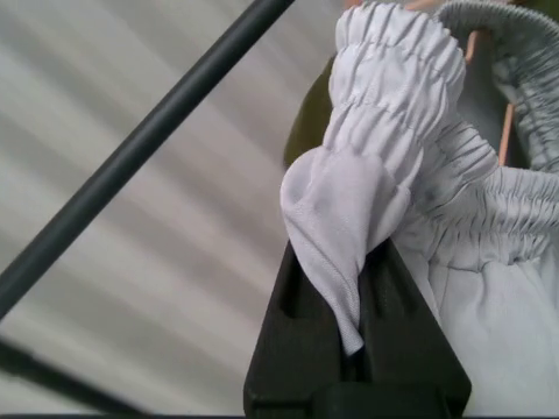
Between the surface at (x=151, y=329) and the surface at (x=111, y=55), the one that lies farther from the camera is the surface at (x=151, y=329).
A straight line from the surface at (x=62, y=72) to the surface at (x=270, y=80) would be 44 cm long.
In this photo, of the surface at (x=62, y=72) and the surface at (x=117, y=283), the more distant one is the surface at (x=117, y=283).
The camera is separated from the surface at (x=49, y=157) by 81 cm.
